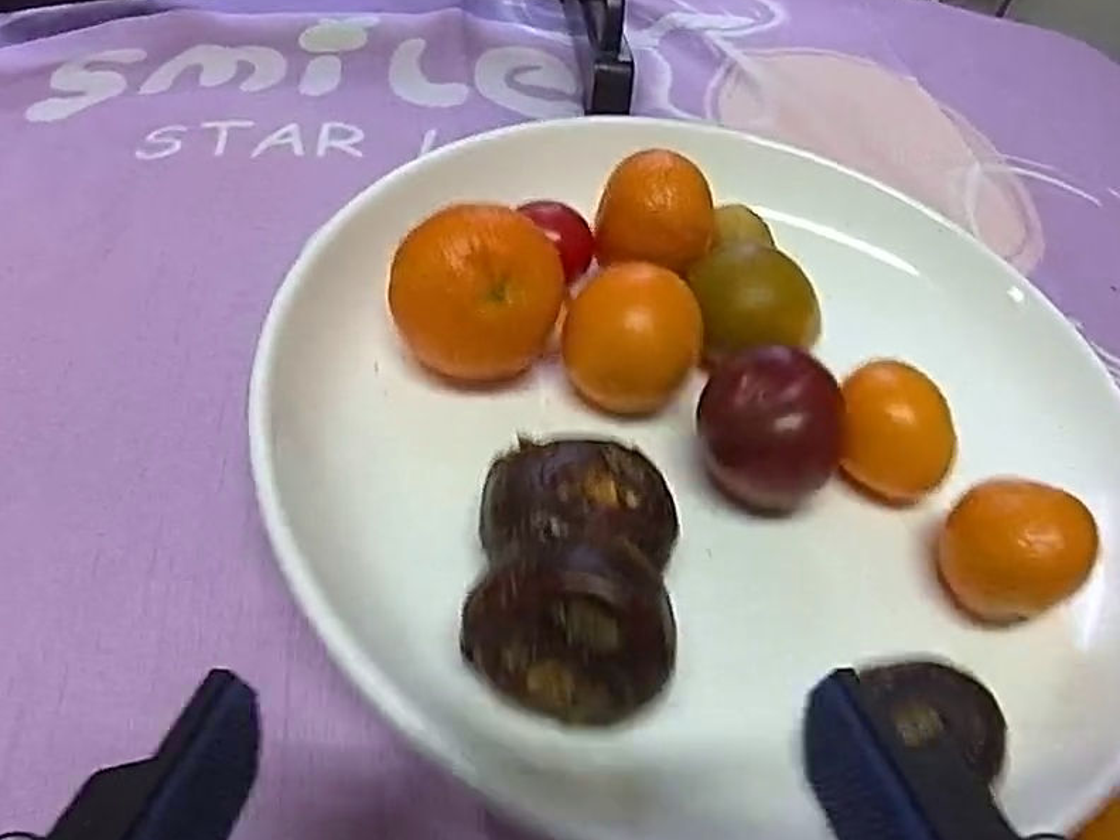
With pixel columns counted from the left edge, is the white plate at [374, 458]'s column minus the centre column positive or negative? negative
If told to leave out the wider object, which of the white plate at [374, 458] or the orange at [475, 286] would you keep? the orange
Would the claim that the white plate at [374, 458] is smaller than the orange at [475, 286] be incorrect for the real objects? yes
